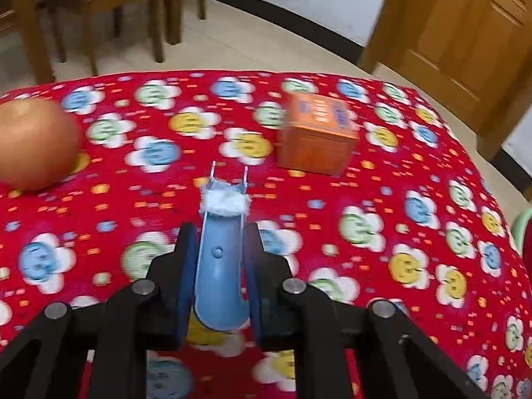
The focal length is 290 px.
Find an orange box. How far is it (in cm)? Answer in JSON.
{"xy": [319, 135], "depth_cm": 19.3}
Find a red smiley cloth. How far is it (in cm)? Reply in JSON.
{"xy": [412, 229], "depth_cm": 19.4}
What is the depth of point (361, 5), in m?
1.30
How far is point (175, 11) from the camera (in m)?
1.27
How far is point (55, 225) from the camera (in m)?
0.17
